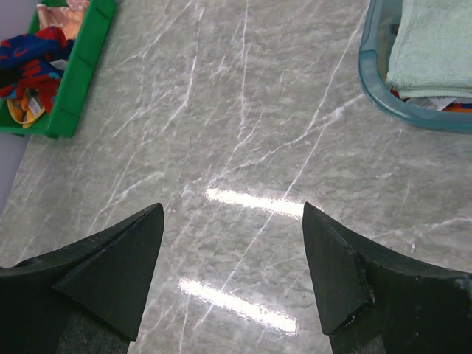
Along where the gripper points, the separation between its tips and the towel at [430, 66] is 18.7 cm.
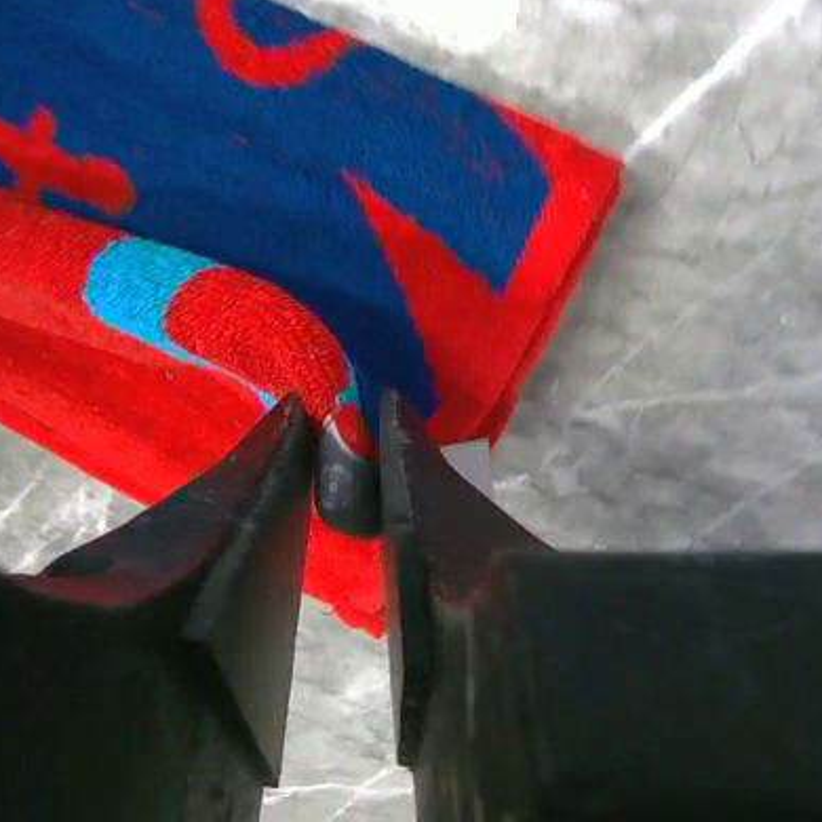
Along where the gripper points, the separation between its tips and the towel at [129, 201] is 6.4 cm.
